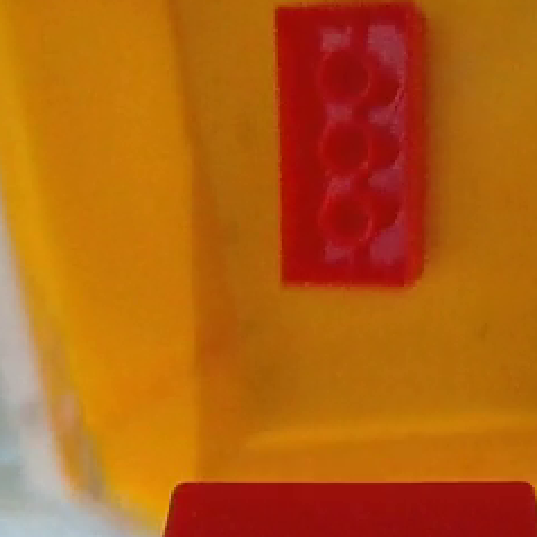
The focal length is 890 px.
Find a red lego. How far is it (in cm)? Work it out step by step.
Location: (353, 59)
Endpoints: (349, 3), (354, 282)
Size in the image = sqrt((354 - 349)^2 + (282 - 3)^2) = 279 px
Real size: about 6.3 cm
Depth = focal length * real size / size in the image = 890 * 6.3 / 279 = 20.1 cm
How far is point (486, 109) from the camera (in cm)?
21.6
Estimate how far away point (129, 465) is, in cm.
18.9
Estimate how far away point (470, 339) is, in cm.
23.0
